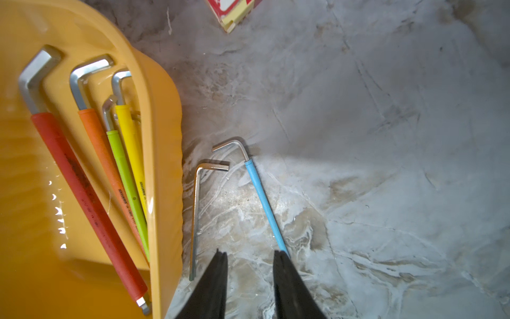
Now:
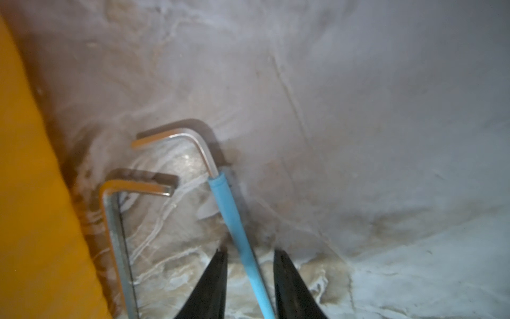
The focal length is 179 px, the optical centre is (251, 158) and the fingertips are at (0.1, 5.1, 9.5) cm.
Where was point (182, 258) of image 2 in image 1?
[228, 213]
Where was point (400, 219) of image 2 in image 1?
[344, 183]
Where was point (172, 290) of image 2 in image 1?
[219, 239]
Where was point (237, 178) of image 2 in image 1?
[258, 162]
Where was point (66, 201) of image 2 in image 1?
[181, 174]
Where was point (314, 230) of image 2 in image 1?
[300, 192]
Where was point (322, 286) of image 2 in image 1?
[309, 234]
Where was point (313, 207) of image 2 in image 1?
[297, 177]
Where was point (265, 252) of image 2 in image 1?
[275, 207]
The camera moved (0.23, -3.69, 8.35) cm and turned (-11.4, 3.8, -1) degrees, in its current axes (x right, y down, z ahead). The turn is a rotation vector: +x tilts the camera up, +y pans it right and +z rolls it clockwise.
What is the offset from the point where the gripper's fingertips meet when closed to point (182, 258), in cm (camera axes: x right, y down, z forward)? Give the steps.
In image 1: (228, 213)
Lens distortion: small
Corrected for the turn = (228, 213) rotated by (11.4, -3.8, 1) degrees = (216, 176)
Disparity in y = 176 - 258 = -82 px
Pixels from centre = 176 - 158 = 18 px
Depth = (focal length * move down - pixels from centre * move ahead) / disparity = (179 * (-3.69) - 18 * 8.35) / (-82) = (-660.51 - 150.3) / (-82) = -810.81 / (-82) = 9.9 cm
Right of the camera ~ -3.8 cm
Down from the camera ~ 5.1 cm
From the fingertips = (right, down, depth) - fingertips = (-3.8, 5.1, 9.9) - (0.1, 5.1, 9.5) = (-3.9, 0.0, 0.4) cm
Between the fingers? maybe
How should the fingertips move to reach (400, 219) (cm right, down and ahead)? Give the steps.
In image 1: (344, 183)
Lens distortion: small
Corrected for the turn = (344, 183) rotated by (11.4, -3.8, 1) degrees = (329, 148)
Disparity in x = 329 - 400 = -71 px
Pixels from centre = 329 - 251 = 78 px
Depth = (focal length * move right - pixels from centre * move ahead) / disparity = (179 * 0.23 - 78 * 8.35) / (-71) = (41.17 - 651.3) / (-71) = -610.13 / (-71) = 8.6 cm
Right of the camera ~ 7.2 cm
Down from the camera ~ 2.7 cm
From the fingertips = (right, down, depth) - fingertips = (7.2, 2.7, 8.6) - (0.1, 5.1, 9.5) = (7.1, -2.4, -0.9) cm
Between the fingers? no
